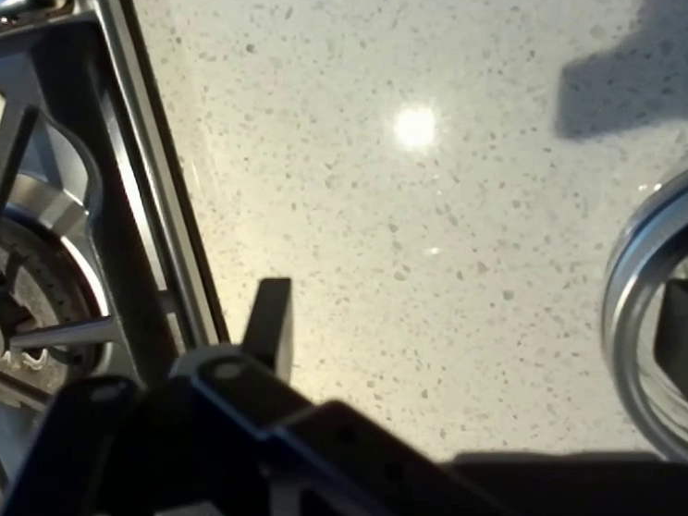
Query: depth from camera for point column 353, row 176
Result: Approximately 10.4 in
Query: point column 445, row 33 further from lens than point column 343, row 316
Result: No
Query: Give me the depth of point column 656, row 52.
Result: Approximately 8.1 in
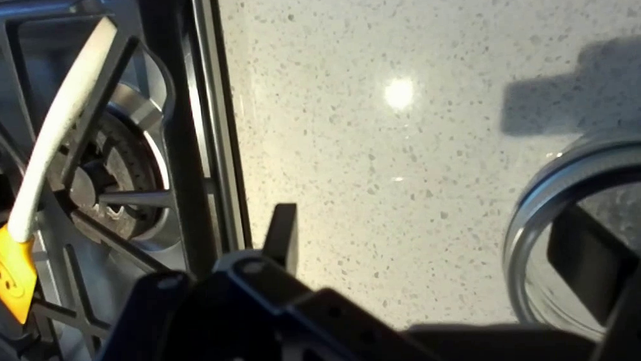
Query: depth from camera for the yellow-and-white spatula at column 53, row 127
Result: Approximately 12.8 in
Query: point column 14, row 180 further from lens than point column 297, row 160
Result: Yes
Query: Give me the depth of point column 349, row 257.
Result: Approximately 11.5 in
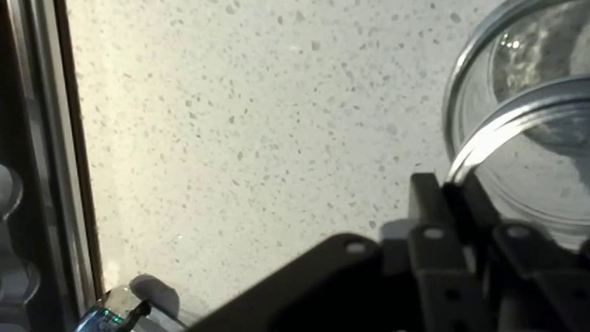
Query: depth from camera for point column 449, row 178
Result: Approximately 6.4 in
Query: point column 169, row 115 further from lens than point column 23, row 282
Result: No
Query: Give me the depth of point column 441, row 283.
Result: Approximately 3.9 in
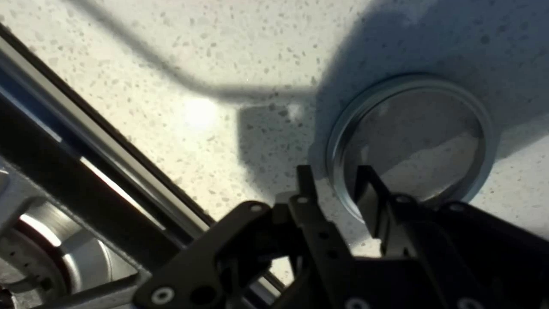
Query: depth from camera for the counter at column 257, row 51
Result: Approximately 6.0 in
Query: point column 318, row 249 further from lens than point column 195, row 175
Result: No
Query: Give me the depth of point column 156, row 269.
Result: Approximately 5.7 in
